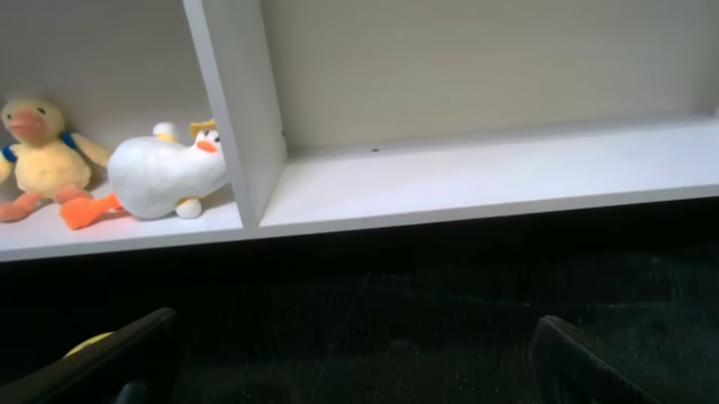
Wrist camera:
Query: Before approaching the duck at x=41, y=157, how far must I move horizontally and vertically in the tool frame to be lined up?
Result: Left: 33.3 cm, then down: 6.1 cm.
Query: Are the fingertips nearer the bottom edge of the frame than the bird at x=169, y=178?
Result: Yes.
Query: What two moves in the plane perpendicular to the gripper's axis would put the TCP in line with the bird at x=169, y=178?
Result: Left: 16.8 cm, then down: 5.7 cm.
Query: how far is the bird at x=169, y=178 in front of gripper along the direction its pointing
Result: 21.5 cm.
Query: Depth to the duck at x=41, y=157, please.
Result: 37.7 cm.
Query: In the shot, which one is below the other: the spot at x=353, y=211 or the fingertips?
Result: The fingertips.
